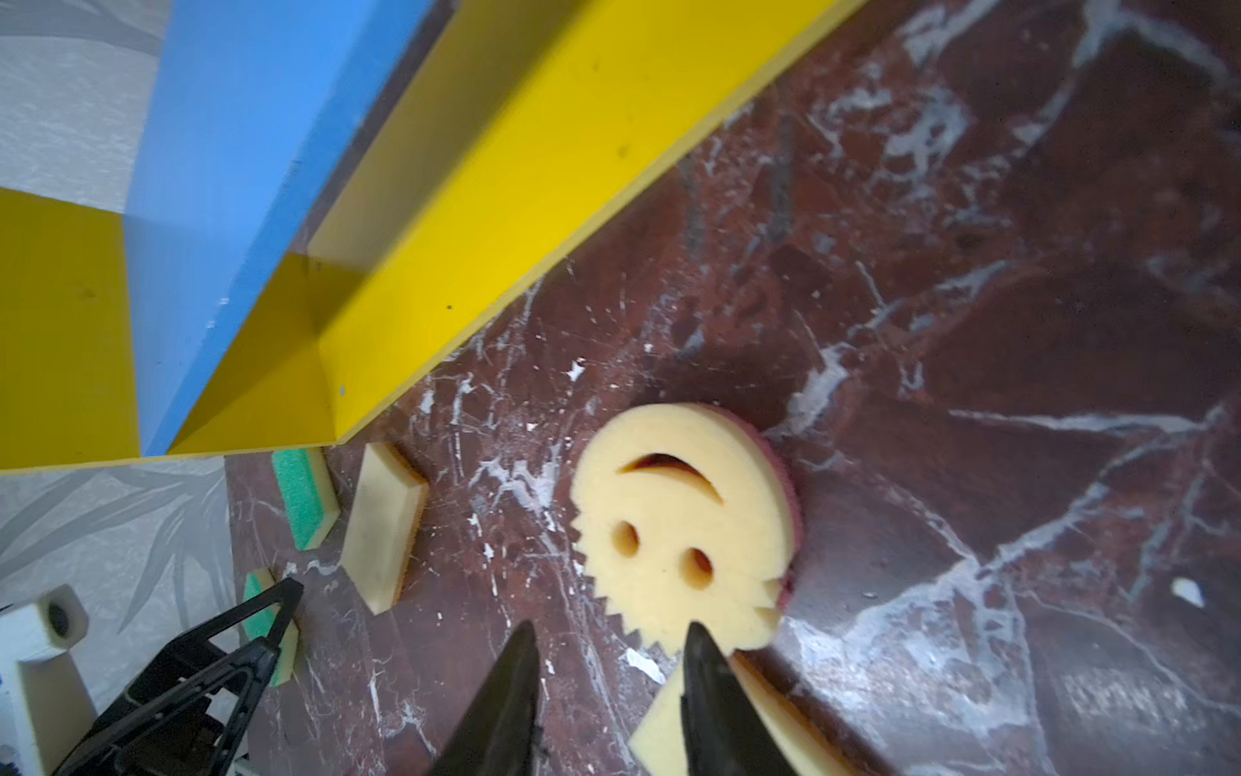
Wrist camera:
**Question:** how long is the thing, the pale yellow sponge at [390, 499]
Answer in m. Roughly is fine.
**Answer:** ~0.12 metres

**Question:** How far is the round smiley sponge at [687, 521] to the pale yellow sponge at [390, 499], in m? Roughly is fine.
**Answer:** ~0.26 metres

**Question:** Ranking the round smiley sponge at [687, 521] and the pale yellow sponge at [390, 499] by distance from the camera, which comes out farther?
**Answer:** the pale yellow sponge

**Question:** Depth of the blue board at [273, 71] from the viewer, in m? Roughly is fine.
**Answer:** ~0.17 metres

